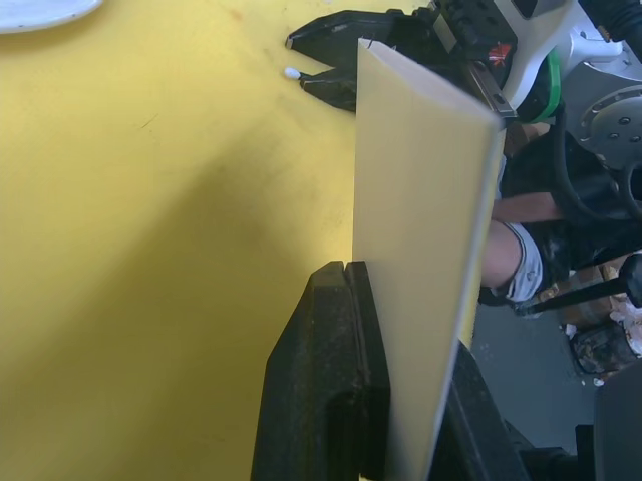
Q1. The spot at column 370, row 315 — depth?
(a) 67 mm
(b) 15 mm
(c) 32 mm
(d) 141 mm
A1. a

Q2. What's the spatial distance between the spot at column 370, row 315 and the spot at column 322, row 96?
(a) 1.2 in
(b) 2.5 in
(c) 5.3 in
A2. c

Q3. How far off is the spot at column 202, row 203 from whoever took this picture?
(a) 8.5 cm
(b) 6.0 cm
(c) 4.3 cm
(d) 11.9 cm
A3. d

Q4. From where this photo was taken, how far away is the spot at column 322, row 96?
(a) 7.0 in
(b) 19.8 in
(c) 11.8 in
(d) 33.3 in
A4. a

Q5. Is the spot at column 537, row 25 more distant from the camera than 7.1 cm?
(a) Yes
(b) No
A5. a

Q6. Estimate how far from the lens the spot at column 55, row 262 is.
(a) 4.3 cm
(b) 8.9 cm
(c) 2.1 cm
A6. b

